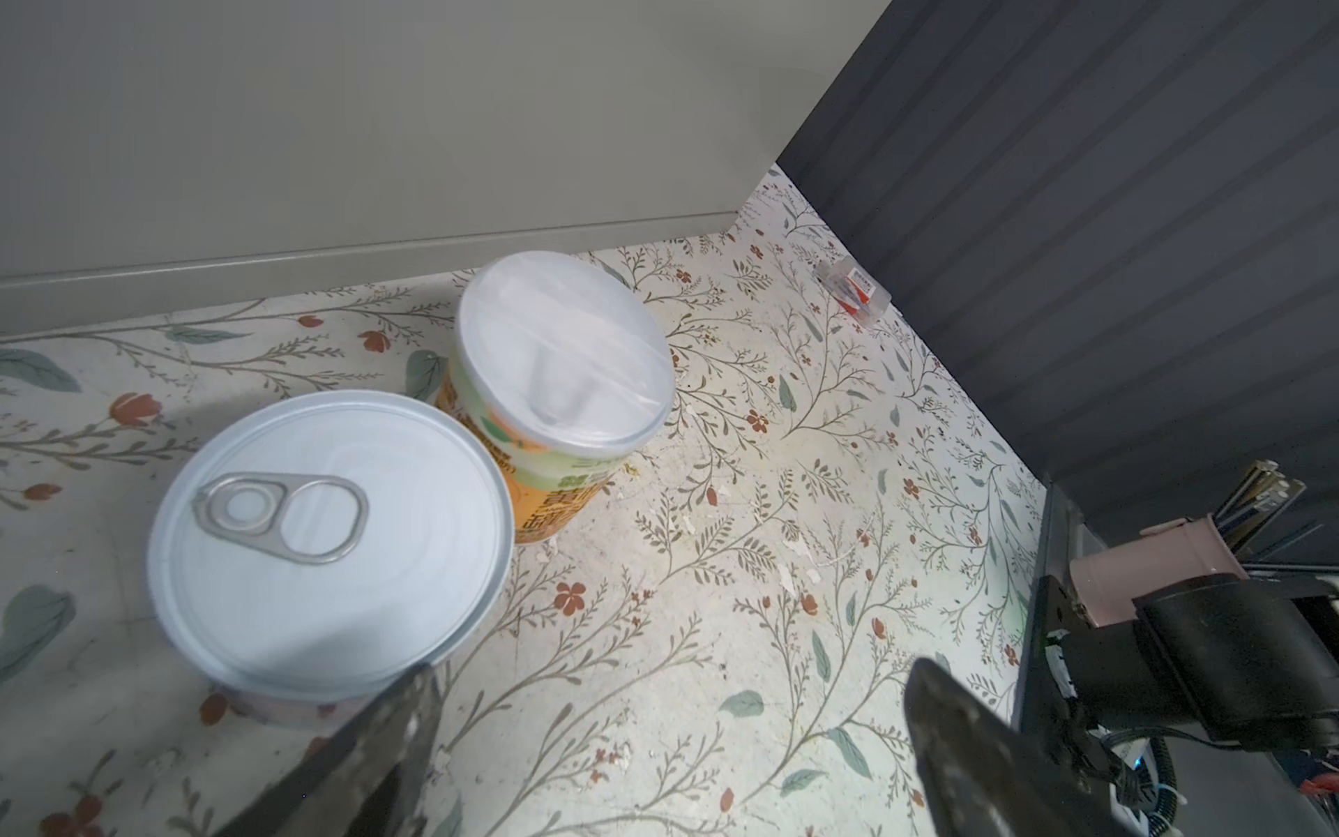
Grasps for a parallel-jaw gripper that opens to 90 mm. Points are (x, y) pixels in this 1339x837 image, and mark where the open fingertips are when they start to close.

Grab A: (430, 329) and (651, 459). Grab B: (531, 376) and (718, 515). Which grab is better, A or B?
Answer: A

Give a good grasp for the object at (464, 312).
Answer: [[389, 353], [603, 533]]

